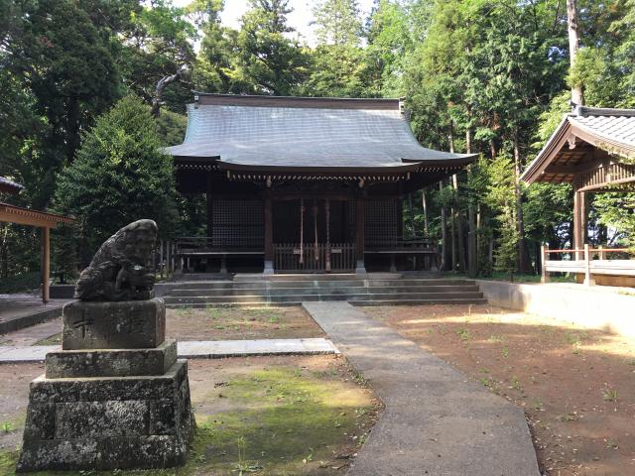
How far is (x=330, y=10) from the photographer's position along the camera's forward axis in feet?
136

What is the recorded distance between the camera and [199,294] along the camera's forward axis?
12414 millimetres

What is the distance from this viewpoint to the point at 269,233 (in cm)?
1462

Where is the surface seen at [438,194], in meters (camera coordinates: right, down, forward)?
(5.67, -2.03, 21.08)

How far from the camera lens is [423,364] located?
18.6 ft

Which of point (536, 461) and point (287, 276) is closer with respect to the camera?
point (536, 461)

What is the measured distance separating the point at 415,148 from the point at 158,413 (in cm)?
1685

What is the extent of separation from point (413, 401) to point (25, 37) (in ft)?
65.6

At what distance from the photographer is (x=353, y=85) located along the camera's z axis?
30.6 metres

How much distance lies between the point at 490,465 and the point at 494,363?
326 cm

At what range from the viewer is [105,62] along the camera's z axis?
18922mm

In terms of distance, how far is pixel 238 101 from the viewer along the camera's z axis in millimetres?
20812

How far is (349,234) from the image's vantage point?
55.9 ft

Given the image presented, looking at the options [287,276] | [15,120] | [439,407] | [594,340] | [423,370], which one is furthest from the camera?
[15,120]

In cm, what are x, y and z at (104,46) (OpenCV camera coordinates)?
(-921, -831, 1941)

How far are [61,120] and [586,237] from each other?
2041 centimetres

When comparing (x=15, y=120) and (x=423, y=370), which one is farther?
(x=15, y=120)

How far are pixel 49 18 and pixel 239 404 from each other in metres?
20.3

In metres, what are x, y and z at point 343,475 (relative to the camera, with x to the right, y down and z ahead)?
(0.16, 1.47, 2.77)

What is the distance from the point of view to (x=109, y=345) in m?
3.07

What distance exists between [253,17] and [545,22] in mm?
21046

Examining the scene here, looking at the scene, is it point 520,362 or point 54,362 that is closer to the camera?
point 54,362

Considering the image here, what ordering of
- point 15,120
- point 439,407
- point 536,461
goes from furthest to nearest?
point 15,120
point 439,407
point 536,461
